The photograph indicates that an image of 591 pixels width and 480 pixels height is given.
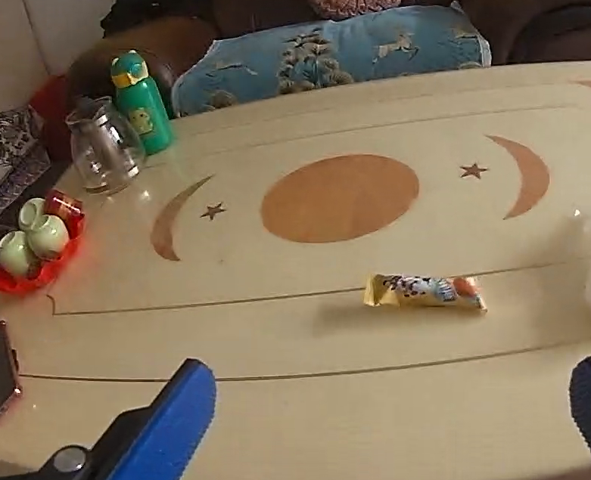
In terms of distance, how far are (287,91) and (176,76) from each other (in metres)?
0.412

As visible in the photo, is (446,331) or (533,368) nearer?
(533,368)

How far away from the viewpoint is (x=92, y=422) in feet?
1.385

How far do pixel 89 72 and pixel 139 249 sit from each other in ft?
3.528

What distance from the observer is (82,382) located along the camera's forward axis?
0.470 meters

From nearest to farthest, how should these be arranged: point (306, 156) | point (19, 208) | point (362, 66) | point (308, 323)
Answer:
point (308, 323) → point (306, 156) → point (362, 66) → point (19, 208)

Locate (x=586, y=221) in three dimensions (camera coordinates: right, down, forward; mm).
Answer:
(322, -21, 444)

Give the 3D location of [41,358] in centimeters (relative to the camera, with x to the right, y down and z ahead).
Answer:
(-33.0, 14.6, 51.6)

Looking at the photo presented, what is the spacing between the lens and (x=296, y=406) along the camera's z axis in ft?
1.261

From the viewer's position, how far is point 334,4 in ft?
4.838

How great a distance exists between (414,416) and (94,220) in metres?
0.613

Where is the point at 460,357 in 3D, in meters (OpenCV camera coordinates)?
(0.139, 0.103, 0.373)

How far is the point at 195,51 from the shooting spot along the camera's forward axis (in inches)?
60.05

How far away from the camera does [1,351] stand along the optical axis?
1.701ft

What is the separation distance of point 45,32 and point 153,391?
2.600 metres

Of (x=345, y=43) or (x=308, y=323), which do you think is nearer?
(x=308, y=323)

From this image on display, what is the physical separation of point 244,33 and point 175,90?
0.469 meters

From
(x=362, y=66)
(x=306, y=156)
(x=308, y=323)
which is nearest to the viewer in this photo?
(x=308, y=323)

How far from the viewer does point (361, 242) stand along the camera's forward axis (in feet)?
1.711

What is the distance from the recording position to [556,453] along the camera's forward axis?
0.279 m

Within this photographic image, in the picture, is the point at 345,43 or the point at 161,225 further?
the point at 345,43

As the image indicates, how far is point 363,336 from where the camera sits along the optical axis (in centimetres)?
42.1

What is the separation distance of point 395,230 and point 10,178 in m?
1.708
